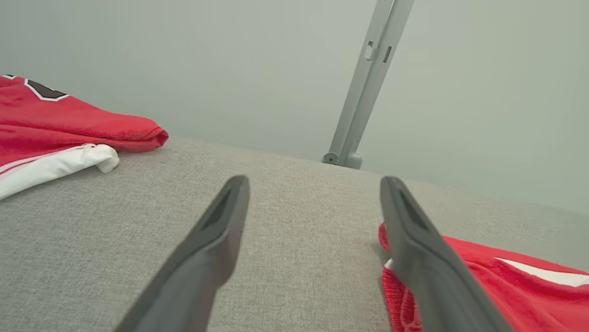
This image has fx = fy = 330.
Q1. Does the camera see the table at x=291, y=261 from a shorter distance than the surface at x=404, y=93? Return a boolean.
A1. true

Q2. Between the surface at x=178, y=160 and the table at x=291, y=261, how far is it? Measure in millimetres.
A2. 175 millimetres

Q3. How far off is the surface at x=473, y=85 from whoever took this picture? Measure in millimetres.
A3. 738 millimetres

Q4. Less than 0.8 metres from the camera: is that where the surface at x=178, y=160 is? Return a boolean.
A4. true

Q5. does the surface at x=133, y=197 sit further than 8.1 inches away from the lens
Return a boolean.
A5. true

